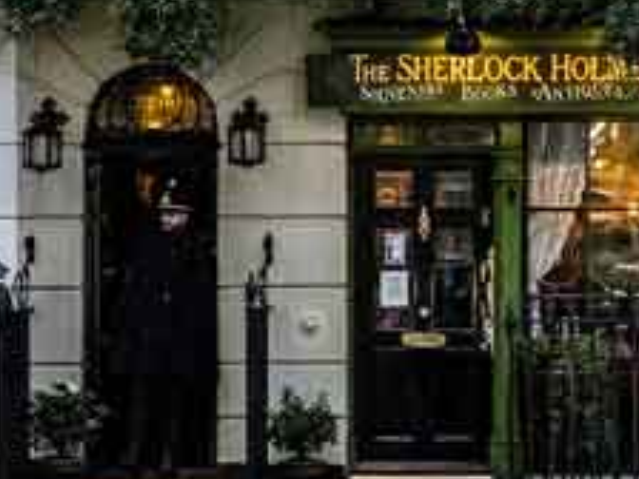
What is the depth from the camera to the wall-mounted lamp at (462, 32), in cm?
1618.8
